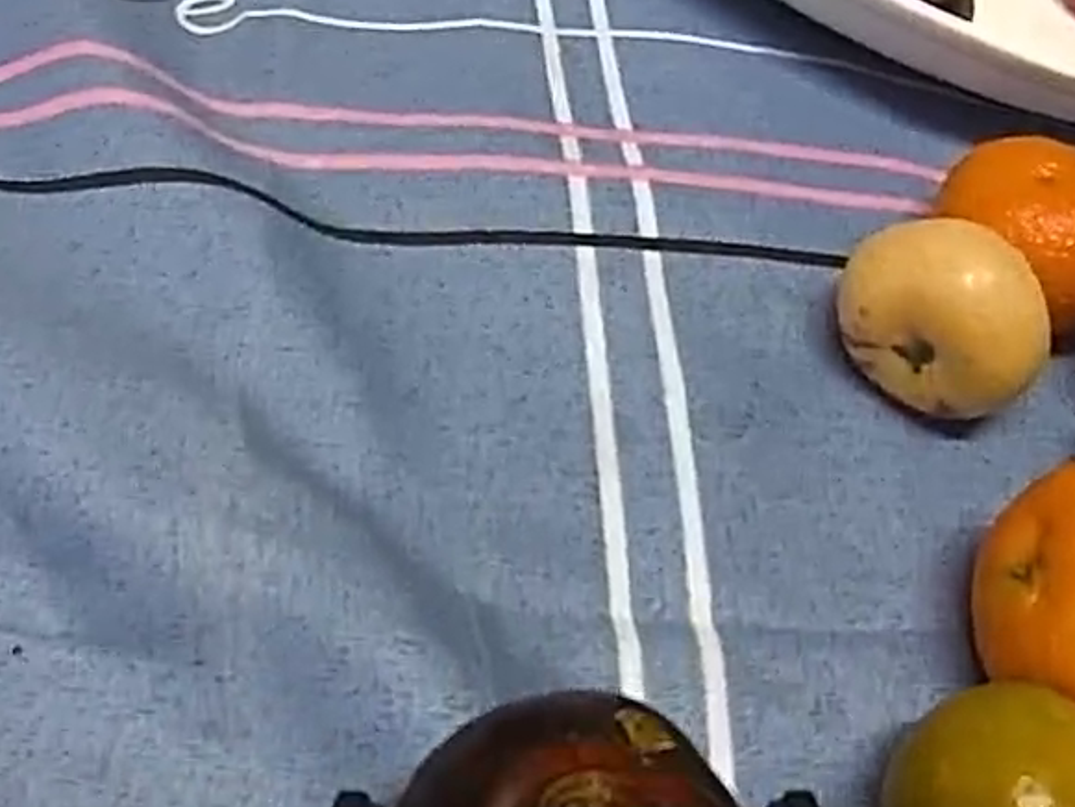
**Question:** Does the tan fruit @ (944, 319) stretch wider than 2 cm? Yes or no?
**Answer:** yes

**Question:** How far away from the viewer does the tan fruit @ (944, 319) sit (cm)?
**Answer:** The distance from the camera to the tan fruit @ (944, 319) is 19.7 cm.

